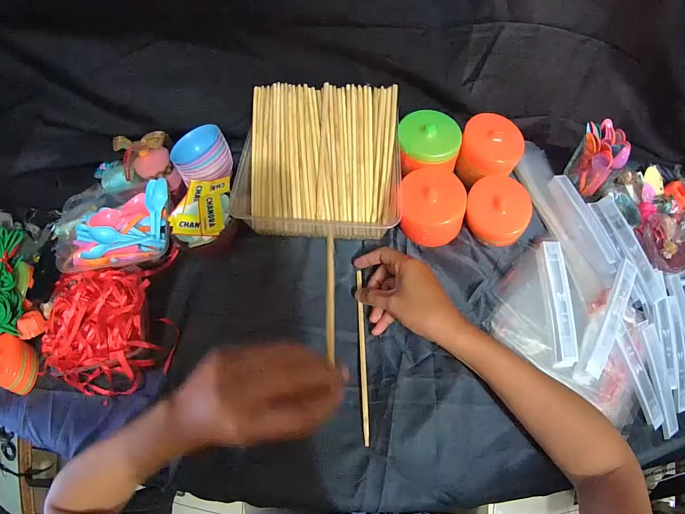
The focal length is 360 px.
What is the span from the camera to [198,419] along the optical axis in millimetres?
216

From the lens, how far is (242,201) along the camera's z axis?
16.91 inches

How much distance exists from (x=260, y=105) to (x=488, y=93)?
314mm

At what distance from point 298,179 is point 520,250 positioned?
0.292 meters

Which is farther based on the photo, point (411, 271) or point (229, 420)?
point (411, 271)

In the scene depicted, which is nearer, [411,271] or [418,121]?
[411,271]

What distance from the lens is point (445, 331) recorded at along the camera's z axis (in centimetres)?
31.8

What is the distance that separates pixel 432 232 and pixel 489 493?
11.83 inches

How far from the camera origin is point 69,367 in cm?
32.8

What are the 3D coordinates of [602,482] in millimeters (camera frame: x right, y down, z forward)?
(234, 197, 206)

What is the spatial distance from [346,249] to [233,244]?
0.469ft

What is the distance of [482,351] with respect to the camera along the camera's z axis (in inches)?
11.97

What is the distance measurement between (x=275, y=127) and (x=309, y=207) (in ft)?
0.376

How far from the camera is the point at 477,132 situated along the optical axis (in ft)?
1.346

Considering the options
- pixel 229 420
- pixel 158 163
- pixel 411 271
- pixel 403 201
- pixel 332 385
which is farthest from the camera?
pixel 158 163

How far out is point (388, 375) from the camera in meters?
0.356

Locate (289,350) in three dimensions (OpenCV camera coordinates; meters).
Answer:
(-0.036, 0.063, 0.233)

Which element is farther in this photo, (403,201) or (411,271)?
(403,201)

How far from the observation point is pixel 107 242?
0.383m

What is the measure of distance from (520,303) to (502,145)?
0.659 feet

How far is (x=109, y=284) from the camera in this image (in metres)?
0.356

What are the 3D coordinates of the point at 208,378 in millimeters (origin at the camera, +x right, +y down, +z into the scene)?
(-91, 79, 217)

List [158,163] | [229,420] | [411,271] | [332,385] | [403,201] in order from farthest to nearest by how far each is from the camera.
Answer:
[158,163] → [403,201] → [411,271] → [332,385] → [229,420]
